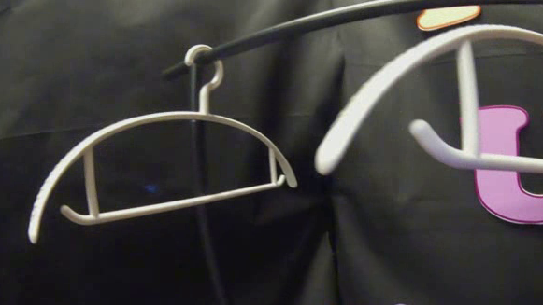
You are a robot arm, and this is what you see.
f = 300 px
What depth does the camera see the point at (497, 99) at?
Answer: 48.1 cm
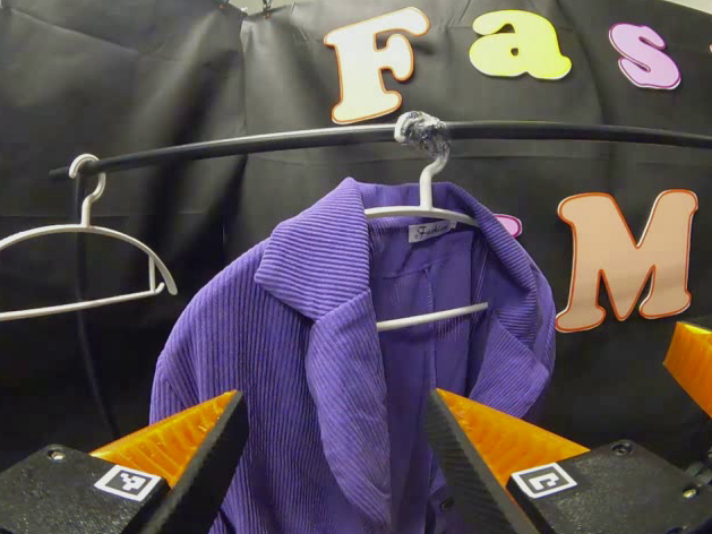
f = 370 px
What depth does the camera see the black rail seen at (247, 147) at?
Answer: 28.4 cm
